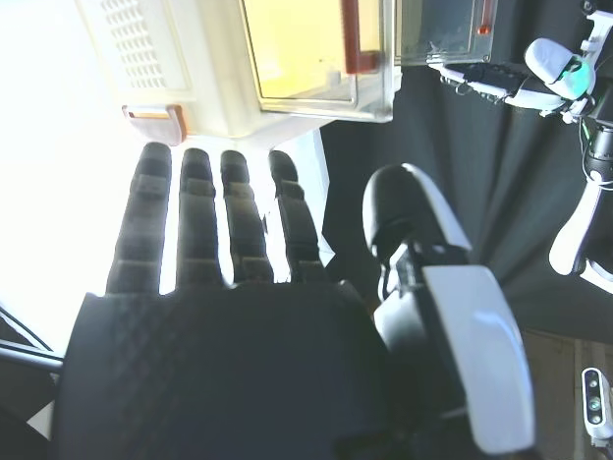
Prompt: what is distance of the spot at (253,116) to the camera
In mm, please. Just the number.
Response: 211

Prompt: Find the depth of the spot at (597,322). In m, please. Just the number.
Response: 0.807

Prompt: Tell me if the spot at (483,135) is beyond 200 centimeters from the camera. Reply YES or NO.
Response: NO

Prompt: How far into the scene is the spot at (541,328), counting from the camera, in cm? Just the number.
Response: 89.2

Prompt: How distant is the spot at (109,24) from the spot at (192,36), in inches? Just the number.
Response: 2.7

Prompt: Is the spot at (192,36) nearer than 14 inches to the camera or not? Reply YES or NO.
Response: YES

